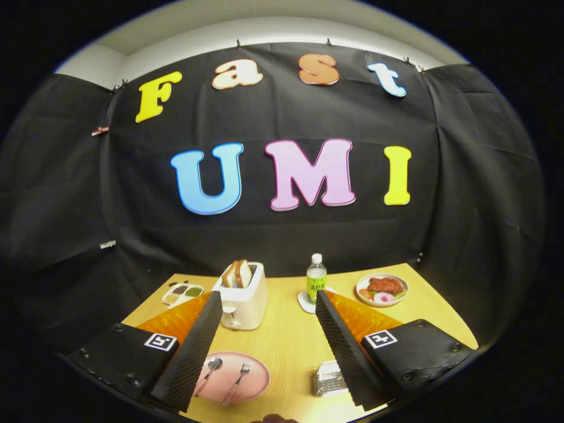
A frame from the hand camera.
Quick one: the green bottle at (315, 279) or the white toaster at (245, 302), which is farther out from the camera? The green bottle.
Need to know the nearer one: the surface at (296, 327) or the small dish at (182, 292). The surface at (296, 327).
Estimate depth: the surface at (386, 336). Approx. 6.1 cm.
Which is nearest the camera out of the surface at (158, 146) and the surface at (237, 264)? The surface at (237, 264).
Distance of the surface at (175, 208) from the lens? Approx. 78.3 cm.
Depth estimate for the surface at (228, 97), please. Approx. 68.4 cm.
